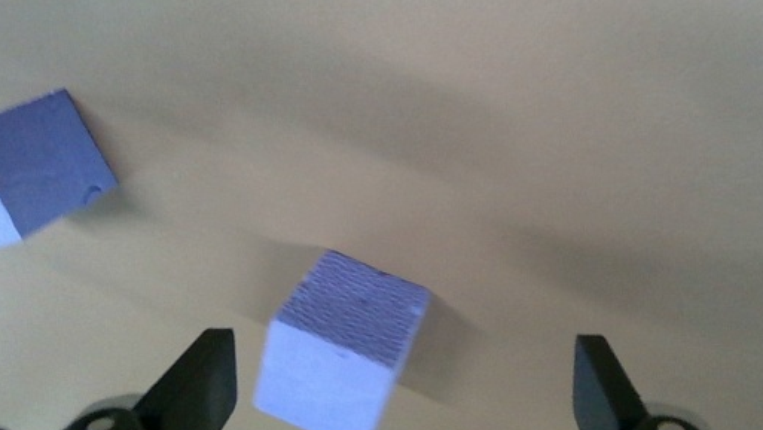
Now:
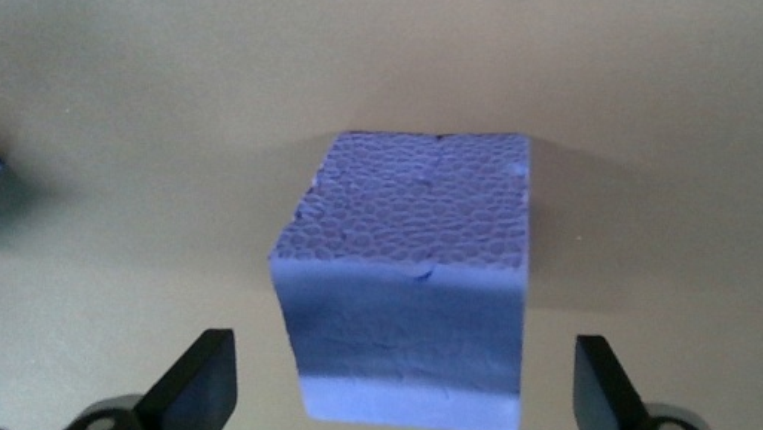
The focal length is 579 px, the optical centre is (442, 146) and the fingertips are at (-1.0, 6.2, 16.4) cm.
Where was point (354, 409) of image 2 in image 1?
[281, 411]
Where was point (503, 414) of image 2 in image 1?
out of view
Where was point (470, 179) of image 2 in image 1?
[388, 308]
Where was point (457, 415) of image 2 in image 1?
out of view
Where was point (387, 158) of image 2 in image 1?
[349, 278]
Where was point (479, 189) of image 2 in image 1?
[390, 316]
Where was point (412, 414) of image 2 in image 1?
[311, 425]
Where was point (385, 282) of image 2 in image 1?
[325, 352]
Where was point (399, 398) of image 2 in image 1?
[308, 413]
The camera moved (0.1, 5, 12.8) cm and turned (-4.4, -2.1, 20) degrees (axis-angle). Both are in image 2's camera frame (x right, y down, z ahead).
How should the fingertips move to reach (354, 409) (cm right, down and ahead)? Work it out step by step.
In image 1: (281, 411)
Lens distortion: small
Corrected for the turn = (281, 411) rotated by (4.4, 2.1, -20) degrees = (397, 392)
Disparity in x = 397 - 354 = 43 px
Pixels from centre = 397 - 442 = -45 px
Depth = (focal length · move right - pixels from centre · move ahead) / disparity = (579 · 0.1 - (-45) · 12.8) / 43 = (57.9 - (-576)) / 43 = 633.9 / 43 = 14.7 cm
Right of the camera = (x - centre x) · depth / focal length = (354 - 442) · 14.7 / 579 = -2.2 cm
Down from the camera = (y - centre y) · depth / focal length = (409 - 146) · 14.7 / 579 = 6.7 cm
Offset = (right, down, depth) - fingertips = (-2.2, 6.7, 14.7) - (-1.0, 6.2, 16.4) = (-1.2, 0.5, -1.7) cm
Between the fingers? yes
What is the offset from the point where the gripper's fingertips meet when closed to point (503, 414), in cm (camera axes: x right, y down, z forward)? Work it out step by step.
In image 1: out of view, so can't triangulate
Estimated depth ≈ 14.7 cm
Right of the camera = (x - centre x) · depth / focal length = (503 - 442) · 14.7 / 579 = 1.5 cm
Down from the camera = (y - centre y) · depth / focal length = (414 - 146) · 14.7 / 579 = 6.8 cm
Offset = (right, down, depth) - fingertips = (1.5, 6.8, 14.7) - (-1.0, 6.2, 16.4) = (2.5, 0.6, -1.7) cm
Between the fingers? maybe
